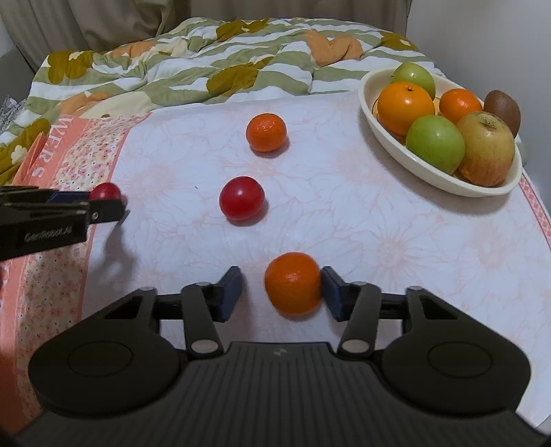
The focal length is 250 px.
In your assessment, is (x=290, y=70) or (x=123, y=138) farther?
(x=290, y=70)

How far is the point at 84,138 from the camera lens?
0.908ft

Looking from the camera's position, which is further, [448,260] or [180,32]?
[180,32]

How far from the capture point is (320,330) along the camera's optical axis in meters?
0.148

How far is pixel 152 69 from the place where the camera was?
686 millimetres

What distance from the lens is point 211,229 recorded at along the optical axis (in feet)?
0.623

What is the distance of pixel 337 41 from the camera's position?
711 millimetres

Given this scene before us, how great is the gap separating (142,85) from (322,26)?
0.772m

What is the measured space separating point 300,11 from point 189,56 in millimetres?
688

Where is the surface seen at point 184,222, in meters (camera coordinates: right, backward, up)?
(-0.075, -0.193, -0.009)

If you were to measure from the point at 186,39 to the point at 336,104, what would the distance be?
88.9 centimetres

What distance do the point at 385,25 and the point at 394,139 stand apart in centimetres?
140.3

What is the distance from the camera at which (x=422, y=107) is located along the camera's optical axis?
0.194 metres

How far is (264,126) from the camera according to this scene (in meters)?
0.209

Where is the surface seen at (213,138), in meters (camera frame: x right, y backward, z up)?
(-0.065, -0.243, 0.073)

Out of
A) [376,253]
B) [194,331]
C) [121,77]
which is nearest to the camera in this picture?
[194,331]

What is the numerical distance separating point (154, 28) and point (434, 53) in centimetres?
133.4

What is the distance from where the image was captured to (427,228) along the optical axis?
182 millimetres

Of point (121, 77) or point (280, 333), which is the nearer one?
point (280, 333)

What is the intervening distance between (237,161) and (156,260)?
110mm

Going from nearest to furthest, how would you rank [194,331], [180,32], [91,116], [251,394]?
[251,394], [194,331], [91,116], [180,32]

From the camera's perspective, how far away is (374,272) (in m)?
0.166

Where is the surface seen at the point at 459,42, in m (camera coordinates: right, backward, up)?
(0.711, -0.650, 0.665)
